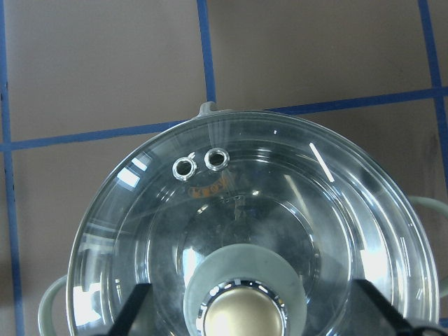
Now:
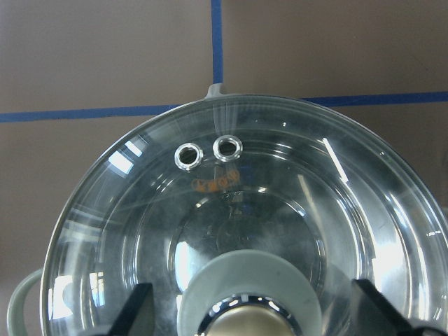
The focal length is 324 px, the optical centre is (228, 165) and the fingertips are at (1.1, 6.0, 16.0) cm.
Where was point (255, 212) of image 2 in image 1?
[252, 214]
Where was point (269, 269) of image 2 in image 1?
[258, 259]
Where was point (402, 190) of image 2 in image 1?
[378, 188]
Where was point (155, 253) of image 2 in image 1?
[162, 253]
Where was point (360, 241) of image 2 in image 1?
[349, 234]
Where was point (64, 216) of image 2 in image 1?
[81, 230]
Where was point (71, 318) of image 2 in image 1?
[94, 315]
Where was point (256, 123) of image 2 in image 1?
[243, 135]
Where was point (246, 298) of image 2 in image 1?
[239, 282]
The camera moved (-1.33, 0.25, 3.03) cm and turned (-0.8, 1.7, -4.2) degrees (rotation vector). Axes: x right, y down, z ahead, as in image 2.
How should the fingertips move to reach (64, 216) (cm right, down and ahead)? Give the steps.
Match in image 1: (81, 230)
Lens distortion: small
With the camera's turn undone = (81, 230) rotated by (0.8, -1.7, 4.2) degrees = (65, 215)
Shift in x = 65 - 64 = 1 px, too small to triangulate
Depth by eye ≈ 19.4 cm
Right of the camera = (x - centre x) × depth / focal length = (64 - 228) × 19.4 / 324 = -9.8 cm
Down from the camera = (y - centre y) × depth / focal length = (216 - 165) × 19.4 / 324 = 3.1 cm
From the fingertips = (right, down, depth) - fingertips = (-9.8, 3.1, 19.4) - (1.1, 6.0, 16.0) = (-10.9, -2.9, 3.4) cm
Between the fingers? no
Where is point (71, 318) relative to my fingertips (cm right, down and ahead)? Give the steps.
Match in image 1: (94, 315)
Lens distortion: small
With the camera's turn undone = (94, 315) rotated by (0.8, -1.7, 4.2) degrees = (73, 301)
Shift in y = 301 - 318 = -17 px
Pixels from centre = 301 - 165 = 136 px
Depth = (focal length × move down - pixels from centre × move ahead) / shift = (324 × 0.25 - 136 × 3.03) / (-17) = (81 - 412.08) / (-17) = -331.08 / (-17) = 19.5 cm
Right of the camera = (x - centre x) × depth / focal length = (71 - 228) × 19.5 / 324 = -9.4 cm
Down from the camera = (y - centre y) × depth / focal length = (318 - 165) × 19.5 / 324 = 9.2 cm
From the fingertips = (right, down, depth) - fingertips = (-9.4, 9.2, 19.5) - (1.1, 6.0, 16.0) = (-10.5, 3.2, 3.5) cm
Between the fingers? no
